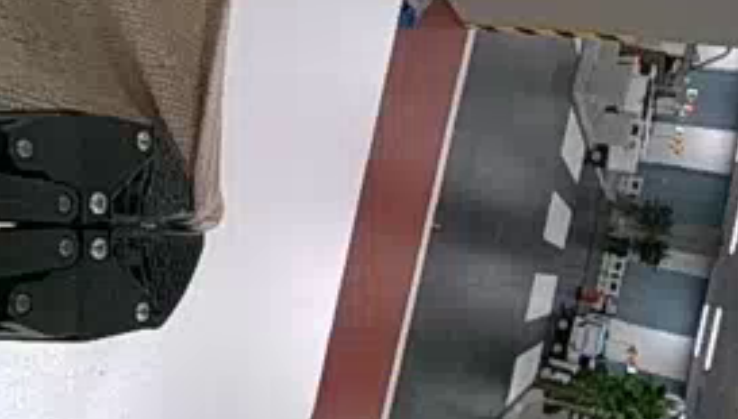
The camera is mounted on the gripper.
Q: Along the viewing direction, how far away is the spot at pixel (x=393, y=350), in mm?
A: 3027 millimetres.
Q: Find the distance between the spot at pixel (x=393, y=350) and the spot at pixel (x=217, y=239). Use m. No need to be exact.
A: Looks like 2.80 metres.
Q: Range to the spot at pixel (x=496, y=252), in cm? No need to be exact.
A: Approximately 456 centimetres.
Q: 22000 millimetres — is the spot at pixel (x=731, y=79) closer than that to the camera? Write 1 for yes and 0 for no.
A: 1
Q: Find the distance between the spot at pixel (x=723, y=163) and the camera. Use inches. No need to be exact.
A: Roughly 461 inches from the viewpoint.
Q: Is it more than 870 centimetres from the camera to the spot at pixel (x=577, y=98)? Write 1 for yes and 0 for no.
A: 0
